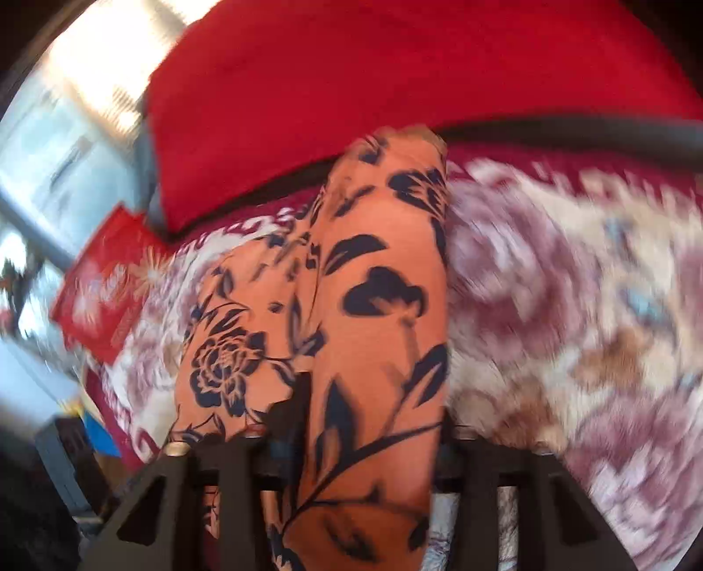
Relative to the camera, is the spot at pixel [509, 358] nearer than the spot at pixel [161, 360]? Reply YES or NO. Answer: YES
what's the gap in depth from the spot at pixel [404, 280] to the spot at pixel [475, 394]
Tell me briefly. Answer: Looks like 35 millimeters.
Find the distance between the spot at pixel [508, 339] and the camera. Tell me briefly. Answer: Around 134 millimeters.
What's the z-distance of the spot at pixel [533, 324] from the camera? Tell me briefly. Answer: Maybe 131 millimeters.
